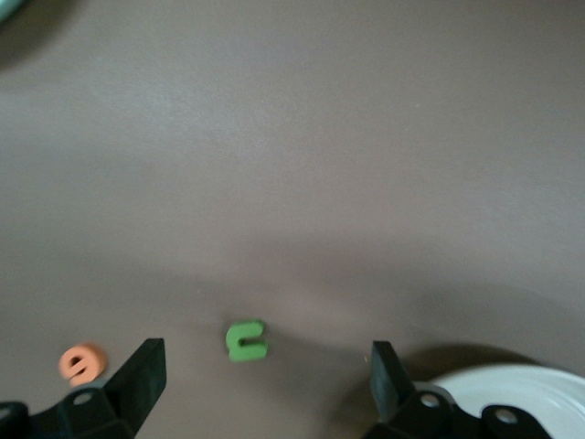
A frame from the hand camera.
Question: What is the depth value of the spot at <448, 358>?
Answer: 22.3 cm

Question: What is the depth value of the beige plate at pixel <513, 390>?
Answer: 21.3 cm

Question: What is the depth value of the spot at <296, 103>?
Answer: 21.6 cm

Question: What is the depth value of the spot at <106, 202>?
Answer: 22.7 cm

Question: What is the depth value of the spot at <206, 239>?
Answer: 22.5 cm

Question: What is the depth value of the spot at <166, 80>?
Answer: 21.9 cm

